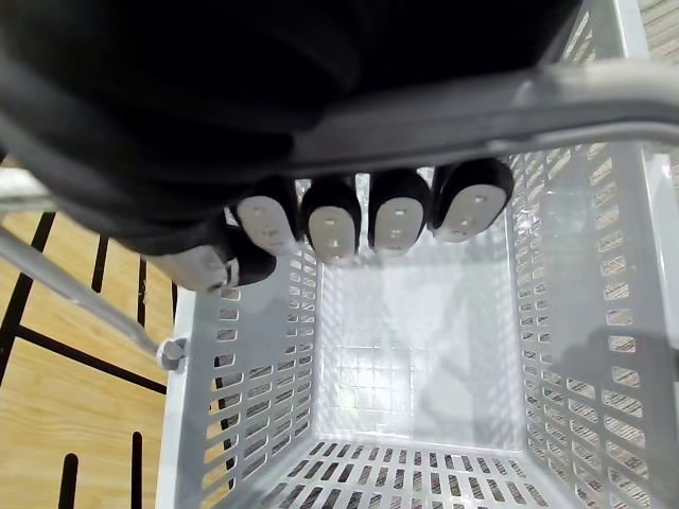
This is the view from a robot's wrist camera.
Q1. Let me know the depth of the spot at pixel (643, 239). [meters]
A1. 0.134 meters

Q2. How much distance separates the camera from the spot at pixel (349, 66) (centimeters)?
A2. 5.0 centimeters

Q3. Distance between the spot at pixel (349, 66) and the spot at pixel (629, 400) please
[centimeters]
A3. 19.7 centimeters

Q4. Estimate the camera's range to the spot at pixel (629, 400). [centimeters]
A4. 15.1 centimeters

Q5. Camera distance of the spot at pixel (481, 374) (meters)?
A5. 0.317 meters

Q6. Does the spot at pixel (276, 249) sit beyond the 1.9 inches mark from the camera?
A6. yes

